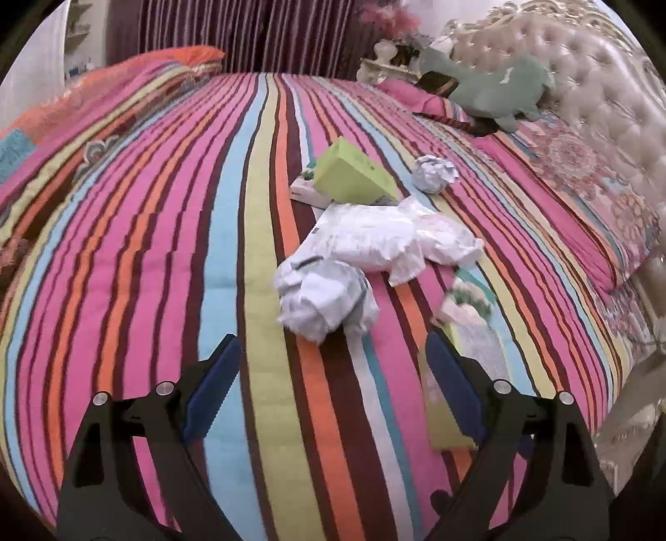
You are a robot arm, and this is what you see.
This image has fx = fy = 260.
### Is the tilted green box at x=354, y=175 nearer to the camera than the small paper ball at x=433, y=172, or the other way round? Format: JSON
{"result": "tilted green box"}

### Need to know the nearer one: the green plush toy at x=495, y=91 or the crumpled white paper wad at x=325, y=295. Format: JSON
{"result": "crumpled white paper wad"}

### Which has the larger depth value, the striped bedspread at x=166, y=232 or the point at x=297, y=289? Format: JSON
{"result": "striped bedspread at x=166, y=232"}

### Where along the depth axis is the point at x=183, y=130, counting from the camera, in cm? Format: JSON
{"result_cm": 38.9}

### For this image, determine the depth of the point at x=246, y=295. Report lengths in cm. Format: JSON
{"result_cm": 20.2}

